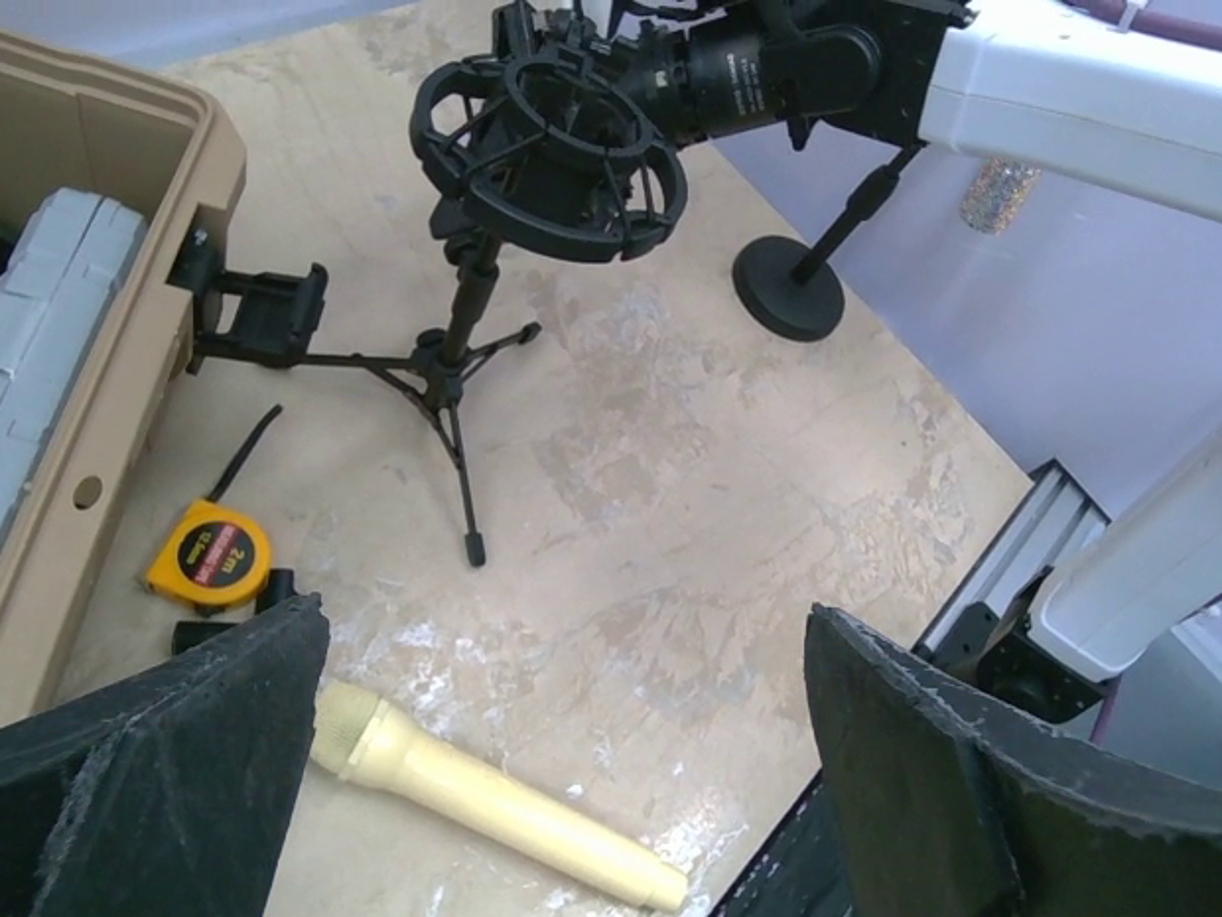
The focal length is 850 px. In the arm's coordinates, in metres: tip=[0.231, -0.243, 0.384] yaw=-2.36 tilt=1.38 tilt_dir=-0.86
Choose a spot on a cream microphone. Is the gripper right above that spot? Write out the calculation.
Cream microphone: at (375, 750)
Going straight down, the gripper lands at: (364, 857)
Gap right in the picture: about -0.005 m
Gap up in the picture: about 0.046 m
Picture right, in the arm's axes = (cos(yaw), sin(yaw)) = (cos(-2.36), sin(-2.36)) = (-0.710, -0.704)
Picture up, in the arm's axes = (-sin(yaw), cos(yaw)) = (0.704, -0.710)
Move = gap right * picture right + gap up * picture up = -0.005 * (-0.710, -0.704) + 0.046 * (0.704, -0.710) = (0.036, -0.029) m
Target = tip + move = (0.231, -0.243) + (0.036, -0.029) = (0.267, -0.272) m
Length of the move = sqrt(0.036^2 + (-0.029)^2) = 0.046 m
Lined up (within 0.02 m)? 0.046 >= 0.02, so no
